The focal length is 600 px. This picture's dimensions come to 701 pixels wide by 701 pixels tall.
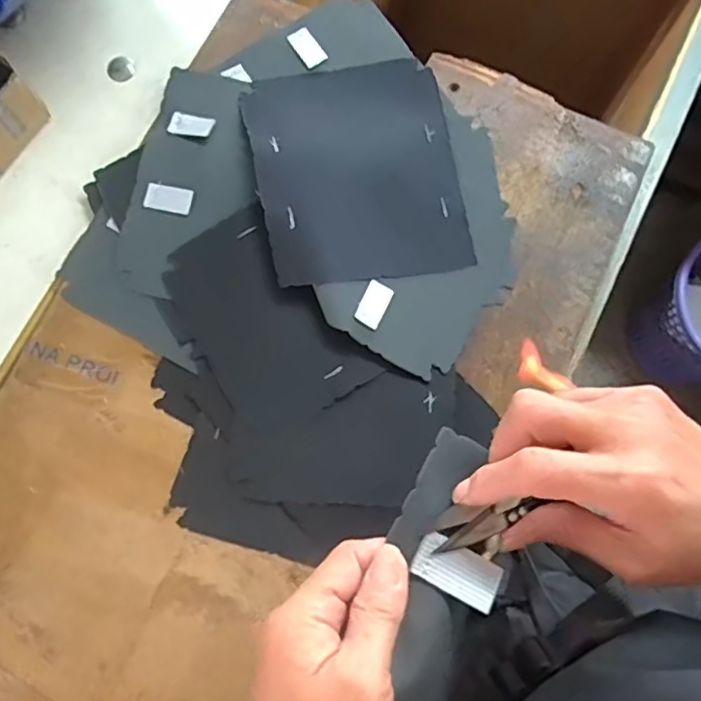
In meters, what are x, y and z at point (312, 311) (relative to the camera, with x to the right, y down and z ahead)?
(-0.029, -0.030, 0.460)

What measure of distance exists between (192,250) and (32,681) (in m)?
0.334

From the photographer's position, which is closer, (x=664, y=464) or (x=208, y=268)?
(x=664, y=464)

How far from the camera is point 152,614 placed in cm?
43.7

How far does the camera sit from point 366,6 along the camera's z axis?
554 mm

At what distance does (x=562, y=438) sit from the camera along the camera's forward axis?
9.12 inches

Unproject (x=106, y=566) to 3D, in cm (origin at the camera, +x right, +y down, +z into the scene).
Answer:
(-17.9, 15.9, 43.7)

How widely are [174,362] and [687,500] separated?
365mm

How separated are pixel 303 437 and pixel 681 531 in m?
0.287

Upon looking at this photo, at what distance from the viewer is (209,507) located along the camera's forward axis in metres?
0.450

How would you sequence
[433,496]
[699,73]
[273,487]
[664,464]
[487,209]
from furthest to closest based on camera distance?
[699,73], [487,209], [273,487], [433,496], [664,464]

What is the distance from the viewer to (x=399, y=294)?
47.2 cm

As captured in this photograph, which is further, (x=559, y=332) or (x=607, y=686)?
(x=559, y=332)

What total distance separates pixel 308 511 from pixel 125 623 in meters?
0.154

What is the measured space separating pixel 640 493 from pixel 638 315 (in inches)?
48.38

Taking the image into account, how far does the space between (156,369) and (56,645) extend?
21.0 centimetres

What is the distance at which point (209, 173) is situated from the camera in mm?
489

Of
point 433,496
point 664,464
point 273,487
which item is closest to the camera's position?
point 664,464

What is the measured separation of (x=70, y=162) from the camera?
51.1 centimetres

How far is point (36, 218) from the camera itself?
501 mm

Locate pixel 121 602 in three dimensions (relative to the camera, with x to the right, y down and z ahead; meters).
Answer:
(-0.167, 0.184, 0.436)

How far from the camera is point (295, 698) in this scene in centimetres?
21.0

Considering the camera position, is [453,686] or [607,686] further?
[453,686]
